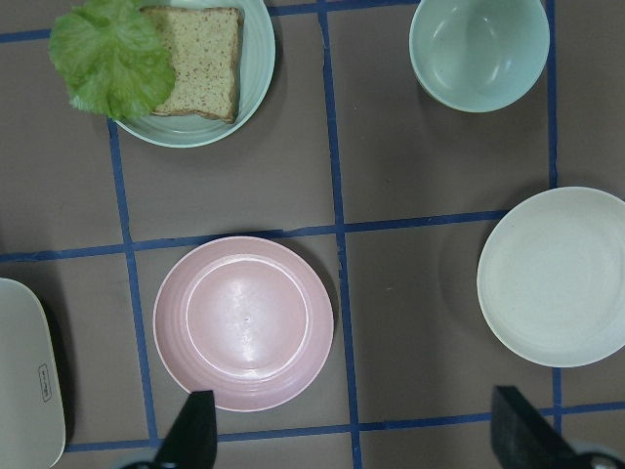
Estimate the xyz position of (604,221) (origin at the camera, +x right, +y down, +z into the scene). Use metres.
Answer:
(0.319, -0.014, 0.501)

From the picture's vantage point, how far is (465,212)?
51.6cm

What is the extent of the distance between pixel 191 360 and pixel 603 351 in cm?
47.4

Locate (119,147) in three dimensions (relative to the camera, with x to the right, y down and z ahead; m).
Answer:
(-0.223, -0.098, 0.511)

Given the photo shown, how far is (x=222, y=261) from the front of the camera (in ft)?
1.719

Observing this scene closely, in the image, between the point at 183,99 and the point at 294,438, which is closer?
the point at 183,99

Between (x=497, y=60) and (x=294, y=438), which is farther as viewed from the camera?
(x=294, y=438)

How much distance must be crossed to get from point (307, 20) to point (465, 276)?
13.32 inches

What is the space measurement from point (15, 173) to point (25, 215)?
0.161 feet

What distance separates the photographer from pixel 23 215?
52.1 centimetres

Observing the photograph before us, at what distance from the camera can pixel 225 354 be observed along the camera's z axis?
1.765 ft

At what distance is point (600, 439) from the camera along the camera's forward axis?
21.44 inches

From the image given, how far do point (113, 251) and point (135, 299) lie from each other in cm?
6.1

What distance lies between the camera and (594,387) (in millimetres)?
537

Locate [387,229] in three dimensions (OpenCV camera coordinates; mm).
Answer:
(81, -5, 519)

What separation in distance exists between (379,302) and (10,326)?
0.402 m

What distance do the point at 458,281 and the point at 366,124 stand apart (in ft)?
0.688

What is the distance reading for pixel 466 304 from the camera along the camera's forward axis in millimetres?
528

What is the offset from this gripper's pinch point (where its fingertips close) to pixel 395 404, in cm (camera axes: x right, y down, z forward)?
(8.3, 14.6, 38.2)

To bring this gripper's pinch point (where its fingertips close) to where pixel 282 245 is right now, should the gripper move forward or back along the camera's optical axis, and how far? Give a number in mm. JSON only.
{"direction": "forward", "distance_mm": 362}

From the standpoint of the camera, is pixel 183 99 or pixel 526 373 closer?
pixel 183 99

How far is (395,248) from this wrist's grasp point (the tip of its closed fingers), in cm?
37.2

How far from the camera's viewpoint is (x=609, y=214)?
19.48 inches

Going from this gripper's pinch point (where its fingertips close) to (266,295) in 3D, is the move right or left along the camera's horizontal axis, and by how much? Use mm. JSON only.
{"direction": "left", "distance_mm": 71}

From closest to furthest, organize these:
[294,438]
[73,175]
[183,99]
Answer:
[183,99] < [73,175] < [294,438]

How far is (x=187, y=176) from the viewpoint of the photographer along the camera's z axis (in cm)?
51.5

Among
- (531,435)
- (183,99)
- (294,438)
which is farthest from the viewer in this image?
(294,438)
